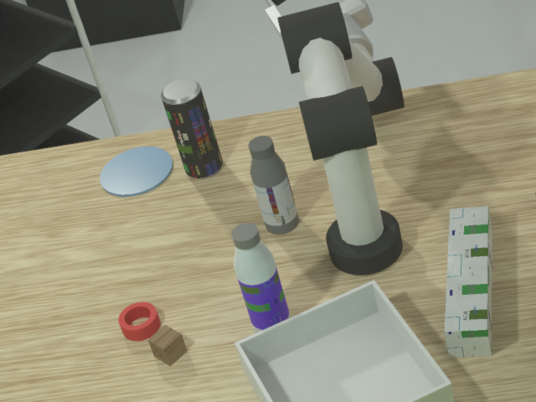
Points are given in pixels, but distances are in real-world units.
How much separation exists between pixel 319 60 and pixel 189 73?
6.043 feet

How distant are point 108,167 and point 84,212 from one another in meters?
0.088

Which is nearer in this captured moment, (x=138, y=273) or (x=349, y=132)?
(x=349, y=132)

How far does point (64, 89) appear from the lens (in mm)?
2524

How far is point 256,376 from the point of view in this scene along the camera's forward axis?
1419mm

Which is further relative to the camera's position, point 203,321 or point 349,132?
point 203,321

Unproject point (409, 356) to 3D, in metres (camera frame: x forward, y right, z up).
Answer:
(1.457, 0.155, -0.171)

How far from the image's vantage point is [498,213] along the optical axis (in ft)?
5.268

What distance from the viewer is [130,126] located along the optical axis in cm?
319.3

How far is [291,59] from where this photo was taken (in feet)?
4.985

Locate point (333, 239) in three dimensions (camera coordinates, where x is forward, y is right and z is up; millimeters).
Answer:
(1582, 78, -45)

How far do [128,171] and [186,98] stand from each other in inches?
7.02

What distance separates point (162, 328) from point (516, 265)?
0.415 m

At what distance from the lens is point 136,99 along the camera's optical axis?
3.276m

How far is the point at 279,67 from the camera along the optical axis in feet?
10.658

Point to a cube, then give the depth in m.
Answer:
(167, 345), 1.513 m

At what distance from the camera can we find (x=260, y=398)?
4.729 ft
